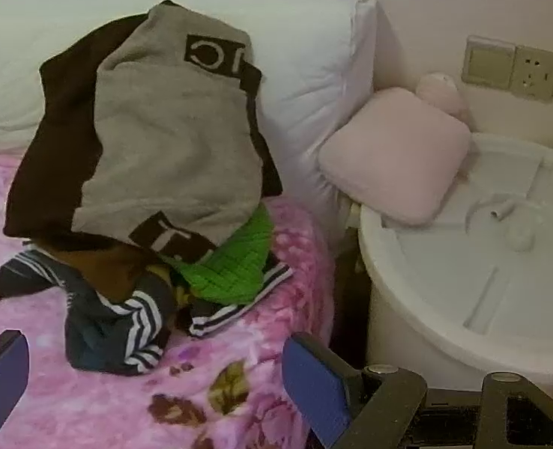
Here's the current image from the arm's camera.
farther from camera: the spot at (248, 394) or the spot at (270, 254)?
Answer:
spot at (270, 254)
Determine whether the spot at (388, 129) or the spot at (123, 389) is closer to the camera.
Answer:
spot at (123, 389)
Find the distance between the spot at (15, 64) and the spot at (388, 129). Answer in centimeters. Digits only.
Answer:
62.9
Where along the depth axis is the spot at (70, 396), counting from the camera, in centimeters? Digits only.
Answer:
61.8
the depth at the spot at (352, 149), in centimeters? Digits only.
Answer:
80.6
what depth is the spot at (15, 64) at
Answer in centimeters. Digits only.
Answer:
87.8
